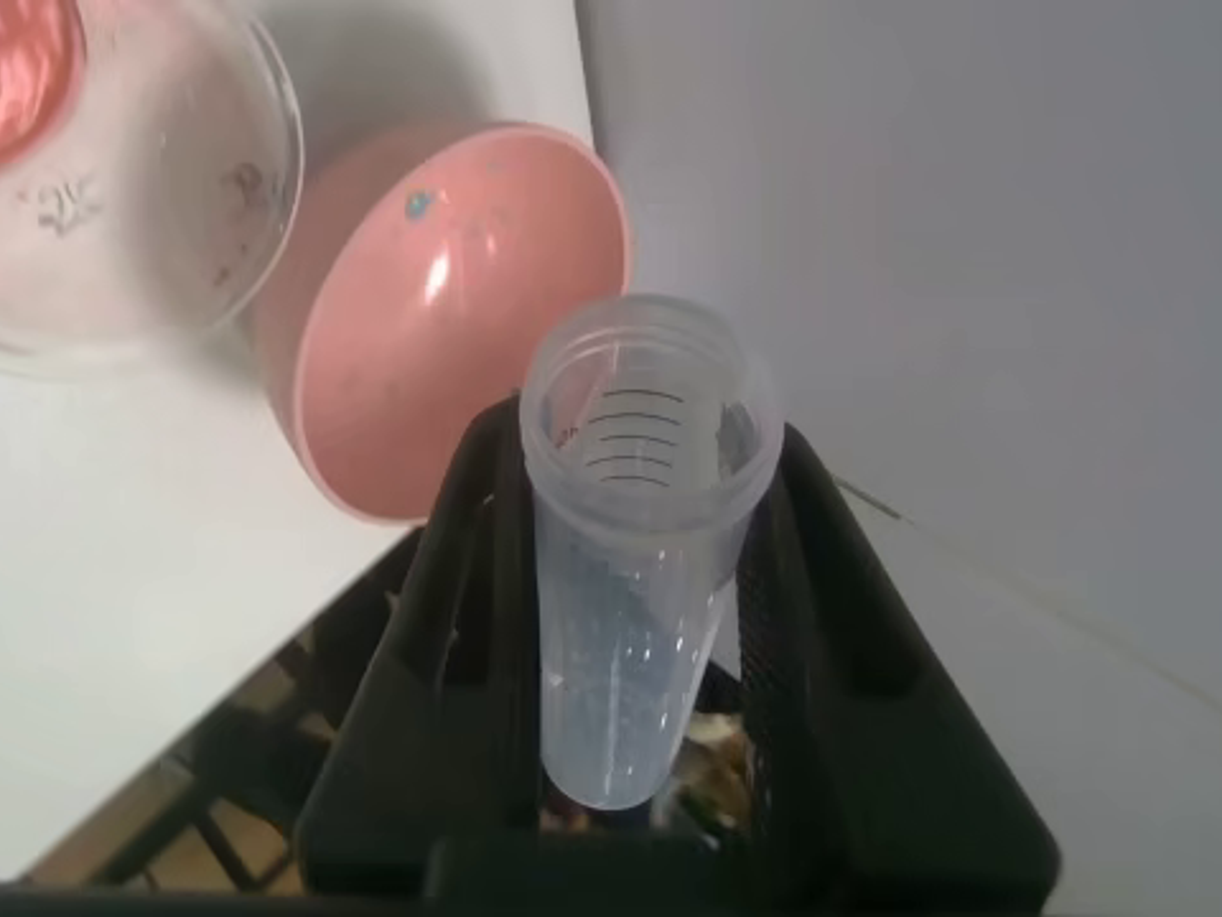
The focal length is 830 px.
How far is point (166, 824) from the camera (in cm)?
88.4
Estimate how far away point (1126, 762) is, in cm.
40.9
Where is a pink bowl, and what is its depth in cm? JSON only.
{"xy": [462, 230], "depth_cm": 32.7}
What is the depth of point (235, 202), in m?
0.272
